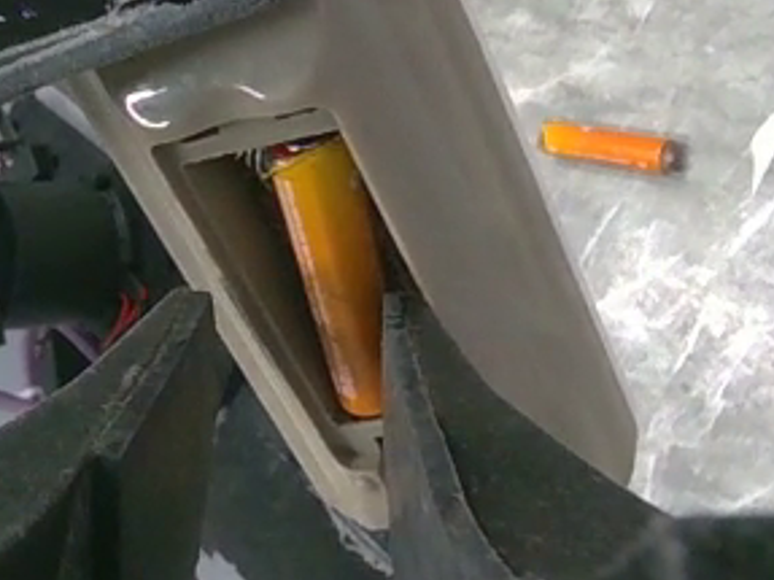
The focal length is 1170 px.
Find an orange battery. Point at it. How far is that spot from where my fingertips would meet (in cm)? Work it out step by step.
Where the fingertips would meet: at (291, 312), depth ≈ 14.9 cm
Orange battery: at (621, 149), depth ≈ 34.0 cm
Ahead = object depth − fingertip depth = 34.0 − 14.9 = 19.1 cm
Right of the fingertips ≈ 8.8 cm
Down from the fingertips ≈ -2.3 cm
Distance = √(ahead² + right² + down²) = √(19.1² + 8.8² + (-2.3)²) = 21.2 cm
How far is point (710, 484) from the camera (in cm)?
32.7
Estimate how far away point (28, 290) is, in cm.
46.4
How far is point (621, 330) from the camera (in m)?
0.348
